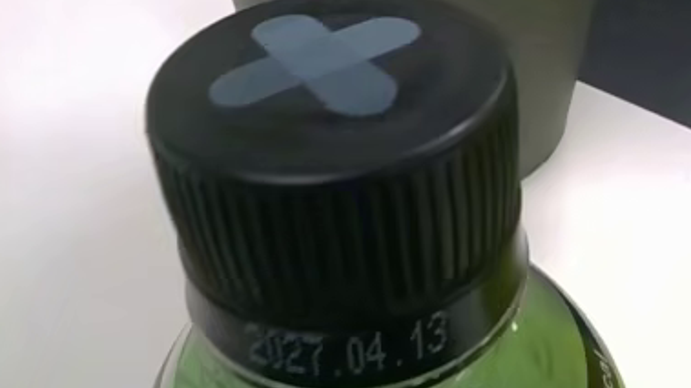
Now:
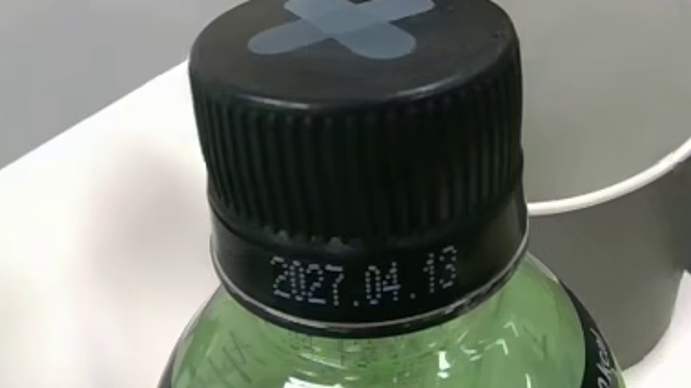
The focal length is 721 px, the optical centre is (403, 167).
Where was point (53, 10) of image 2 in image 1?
out of view
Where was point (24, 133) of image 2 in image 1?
out of view
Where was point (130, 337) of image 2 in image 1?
out of view
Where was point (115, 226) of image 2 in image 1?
out of view
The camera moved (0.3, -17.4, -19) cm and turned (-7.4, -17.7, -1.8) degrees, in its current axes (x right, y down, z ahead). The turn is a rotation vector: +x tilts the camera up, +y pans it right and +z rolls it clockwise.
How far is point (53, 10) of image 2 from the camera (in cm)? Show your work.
In image 1: out of view, so can't triangulate
Estimated depth ≈ 157.1 cm
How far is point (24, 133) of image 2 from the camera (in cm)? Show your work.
In image 1: out of view, so can't triangulate
Estimated depth ≈ 169.2 cm
